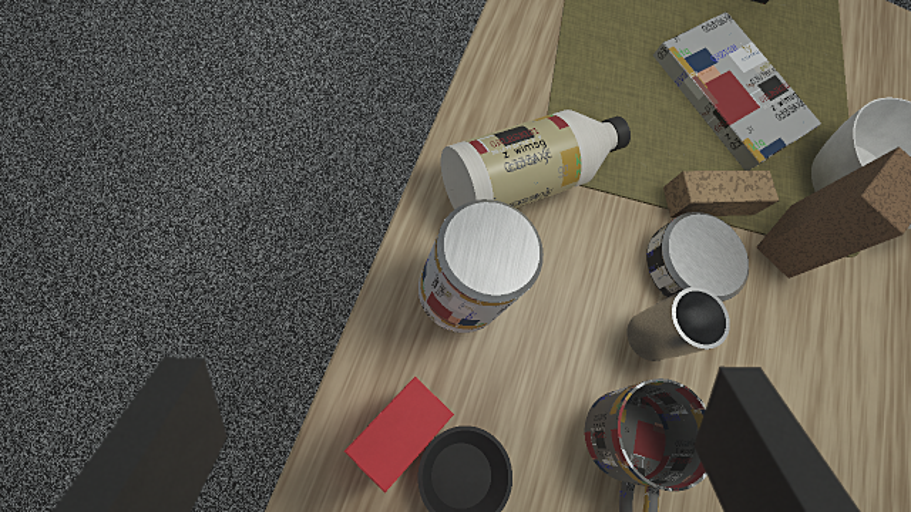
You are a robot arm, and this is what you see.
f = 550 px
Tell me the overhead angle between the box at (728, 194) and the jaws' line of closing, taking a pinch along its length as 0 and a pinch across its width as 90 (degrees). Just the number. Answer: 7
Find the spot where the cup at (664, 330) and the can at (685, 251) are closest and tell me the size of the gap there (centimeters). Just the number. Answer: 1.6
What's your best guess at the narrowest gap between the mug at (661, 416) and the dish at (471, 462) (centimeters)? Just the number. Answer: 7.0
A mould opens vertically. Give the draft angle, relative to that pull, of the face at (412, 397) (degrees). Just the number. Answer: 90
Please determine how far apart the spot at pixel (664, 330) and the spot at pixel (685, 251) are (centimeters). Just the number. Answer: 9.4
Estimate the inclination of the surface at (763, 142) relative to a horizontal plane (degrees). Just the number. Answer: 0
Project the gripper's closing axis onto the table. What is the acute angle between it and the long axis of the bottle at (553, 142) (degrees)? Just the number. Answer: 26
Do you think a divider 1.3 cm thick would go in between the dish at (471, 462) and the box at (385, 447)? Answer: no
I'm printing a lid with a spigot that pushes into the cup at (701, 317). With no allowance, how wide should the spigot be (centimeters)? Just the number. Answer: 4.2
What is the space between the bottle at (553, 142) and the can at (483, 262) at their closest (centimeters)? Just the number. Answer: 1.3
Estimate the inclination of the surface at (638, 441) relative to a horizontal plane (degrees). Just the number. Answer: 0
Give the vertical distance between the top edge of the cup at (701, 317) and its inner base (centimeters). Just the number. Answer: 6.8
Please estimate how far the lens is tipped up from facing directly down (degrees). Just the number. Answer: 22
